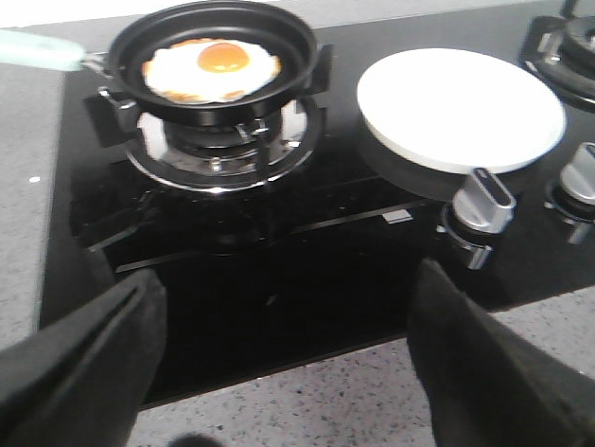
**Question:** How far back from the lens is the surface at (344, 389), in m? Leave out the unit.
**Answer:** 0.273

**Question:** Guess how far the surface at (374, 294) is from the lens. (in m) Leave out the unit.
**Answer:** 0.313

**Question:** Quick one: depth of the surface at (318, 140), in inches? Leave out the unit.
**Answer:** 16.4

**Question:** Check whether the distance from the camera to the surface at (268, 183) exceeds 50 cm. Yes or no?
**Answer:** no

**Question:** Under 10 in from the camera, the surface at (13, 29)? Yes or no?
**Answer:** no

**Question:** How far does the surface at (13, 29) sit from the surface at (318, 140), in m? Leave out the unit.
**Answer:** 0.423

